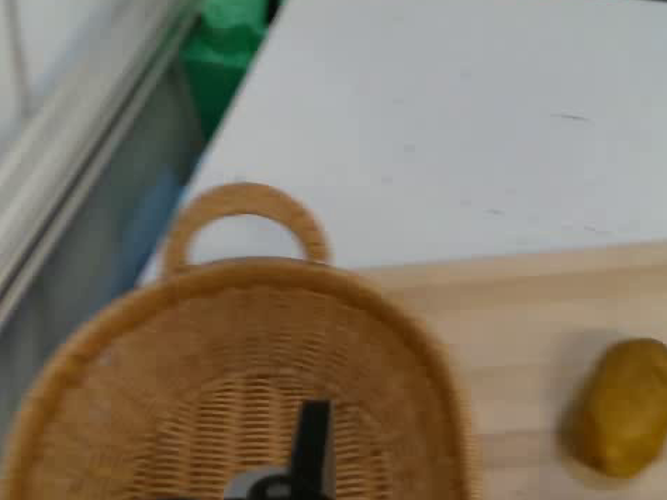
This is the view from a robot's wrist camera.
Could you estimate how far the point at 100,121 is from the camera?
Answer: approx. 77.7 centimetres
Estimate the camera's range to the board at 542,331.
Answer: approx. 58.8 centimetres
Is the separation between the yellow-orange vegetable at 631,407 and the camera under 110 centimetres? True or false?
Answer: true
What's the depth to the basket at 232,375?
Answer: approx. 57.2 centimetres
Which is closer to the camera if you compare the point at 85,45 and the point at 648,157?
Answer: the point at 648,157
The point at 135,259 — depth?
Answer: approx. 94.5 centimetres
